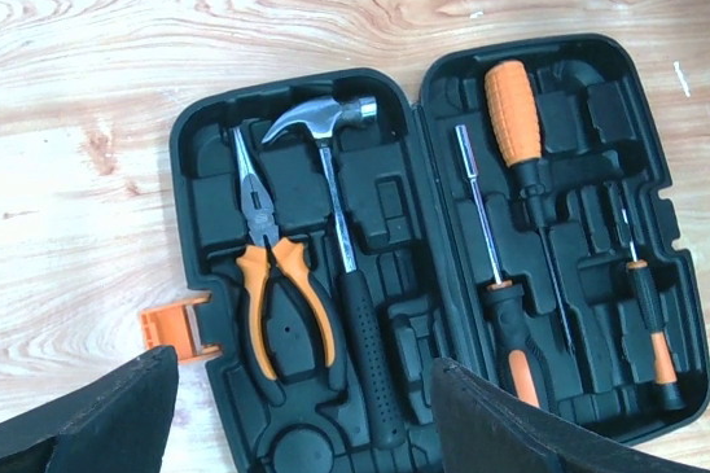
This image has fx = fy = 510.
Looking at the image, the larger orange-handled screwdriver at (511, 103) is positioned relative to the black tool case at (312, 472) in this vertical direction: up.
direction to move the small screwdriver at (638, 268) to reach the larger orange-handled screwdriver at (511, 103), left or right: left
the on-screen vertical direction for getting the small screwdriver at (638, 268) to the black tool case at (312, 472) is down
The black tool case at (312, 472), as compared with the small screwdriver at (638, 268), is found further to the left in the image.
